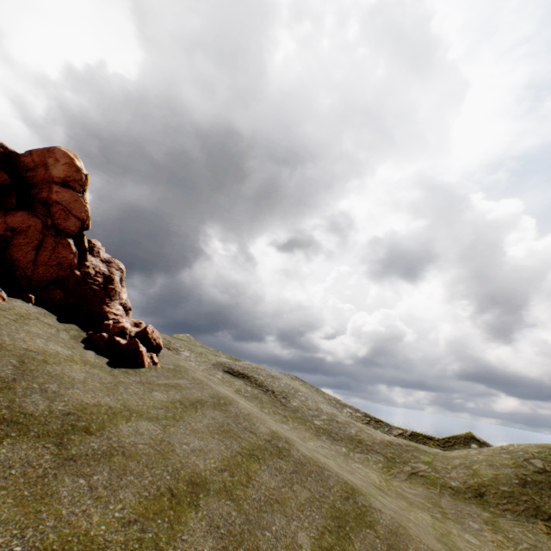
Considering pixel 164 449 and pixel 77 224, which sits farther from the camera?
pixel 77 224

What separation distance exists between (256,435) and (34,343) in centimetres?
853

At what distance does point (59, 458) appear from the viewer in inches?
233

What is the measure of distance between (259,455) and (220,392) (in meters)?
4.73

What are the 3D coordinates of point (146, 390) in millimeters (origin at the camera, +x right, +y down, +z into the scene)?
(-4865, 4345, 10414)

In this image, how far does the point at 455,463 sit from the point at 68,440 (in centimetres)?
2864

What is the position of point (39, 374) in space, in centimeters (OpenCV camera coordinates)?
(-675, 284, 786)

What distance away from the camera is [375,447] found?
967 inches

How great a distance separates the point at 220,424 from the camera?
1041cm

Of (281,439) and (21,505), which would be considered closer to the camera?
(21,505)

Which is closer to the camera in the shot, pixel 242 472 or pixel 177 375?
pixel 242 472

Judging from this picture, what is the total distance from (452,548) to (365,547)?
6.62 meters

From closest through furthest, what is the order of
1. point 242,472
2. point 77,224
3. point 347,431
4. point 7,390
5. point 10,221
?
point 7,390 < point 242,472 < point 10,221 < point 77,224 < point 347,431

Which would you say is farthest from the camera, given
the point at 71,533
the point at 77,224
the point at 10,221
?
the point at 77,224

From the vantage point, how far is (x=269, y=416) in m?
25.7

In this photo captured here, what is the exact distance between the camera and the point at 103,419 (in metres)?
7.57

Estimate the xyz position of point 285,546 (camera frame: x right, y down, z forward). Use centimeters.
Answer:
(23, 633, 644)

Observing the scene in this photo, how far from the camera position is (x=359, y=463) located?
21.0m

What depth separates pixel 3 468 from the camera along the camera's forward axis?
520cm

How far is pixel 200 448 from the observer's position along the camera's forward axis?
8453 mm

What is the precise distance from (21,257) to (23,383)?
318 inches

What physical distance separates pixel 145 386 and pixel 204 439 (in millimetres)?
3376

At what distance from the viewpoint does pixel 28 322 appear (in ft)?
35.6
